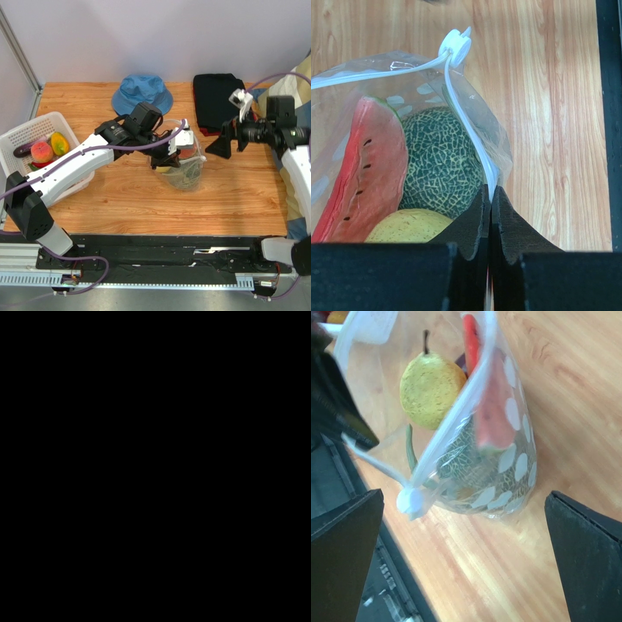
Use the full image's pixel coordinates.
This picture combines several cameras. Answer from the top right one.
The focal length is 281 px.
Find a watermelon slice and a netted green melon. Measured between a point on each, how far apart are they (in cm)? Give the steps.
Watermelon slice: pixel (368, 175), depth ~ 18.0 cm
Netted green melon: pixel (440, 162), depth ~ 19.7 cm
Difference in the image plane ~ 4.4 cm
Depth difference = 19.7 - 18.0 = 1.7 cm
Distance = sqrt(difference in the image plane**2 + depth difference**2) = sqrt(4.4**2 + 1.7**2) = 4.7 cm
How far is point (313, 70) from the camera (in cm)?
37.5
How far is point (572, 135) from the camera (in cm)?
36.6
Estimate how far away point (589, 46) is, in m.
0.375
